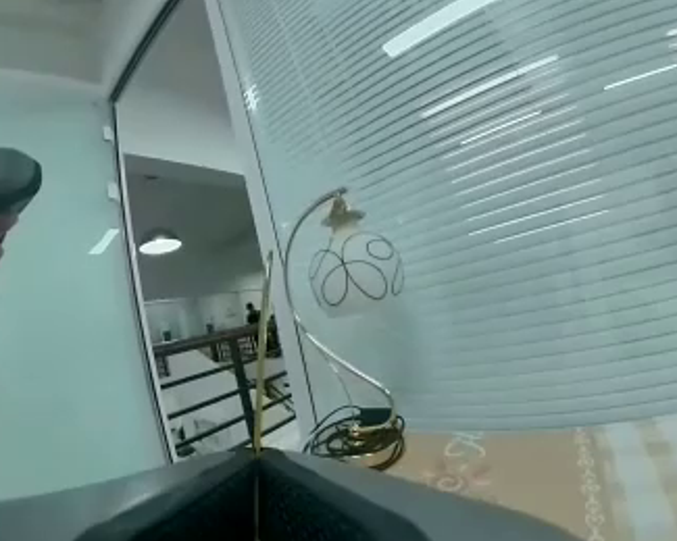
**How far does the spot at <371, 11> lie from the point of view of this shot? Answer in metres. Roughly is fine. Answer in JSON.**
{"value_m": 0.56}

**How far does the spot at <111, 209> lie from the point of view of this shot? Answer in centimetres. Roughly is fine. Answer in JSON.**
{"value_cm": 121}

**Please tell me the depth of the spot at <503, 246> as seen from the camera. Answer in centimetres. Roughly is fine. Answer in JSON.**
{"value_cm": 48}

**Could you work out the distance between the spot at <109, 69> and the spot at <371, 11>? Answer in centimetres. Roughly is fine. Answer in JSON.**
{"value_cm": 156}

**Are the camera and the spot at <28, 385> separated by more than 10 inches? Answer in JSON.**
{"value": true}

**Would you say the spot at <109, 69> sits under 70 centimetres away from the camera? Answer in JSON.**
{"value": false}

